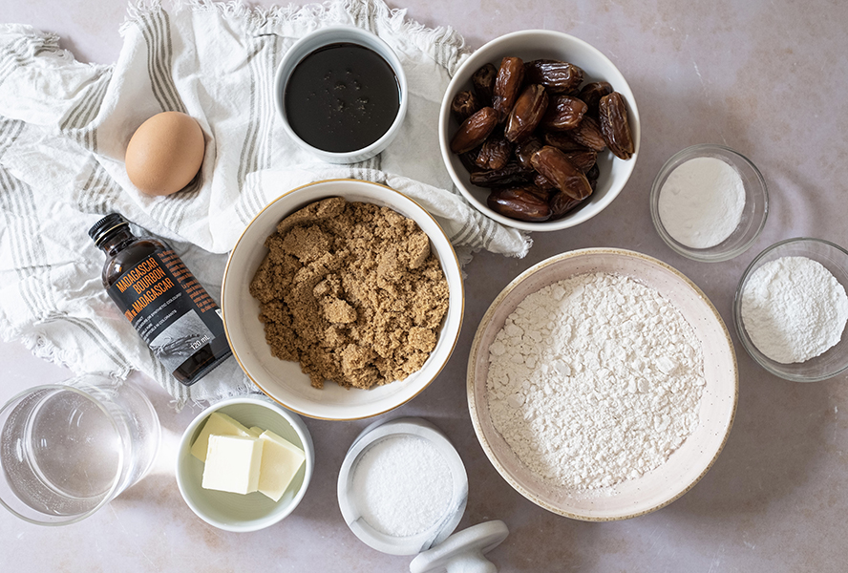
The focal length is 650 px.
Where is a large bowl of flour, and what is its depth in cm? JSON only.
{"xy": [602, 384], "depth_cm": 44.2}
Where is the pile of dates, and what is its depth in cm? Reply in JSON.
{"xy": [537, 136], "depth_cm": 44.3}
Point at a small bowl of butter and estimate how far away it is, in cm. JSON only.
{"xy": [244, 463], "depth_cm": 43.9}
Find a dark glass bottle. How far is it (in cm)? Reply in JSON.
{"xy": [161, 301], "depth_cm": 42.1}
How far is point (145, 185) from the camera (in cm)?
44.0
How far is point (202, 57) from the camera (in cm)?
47.1
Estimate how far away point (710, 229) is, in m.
0.47
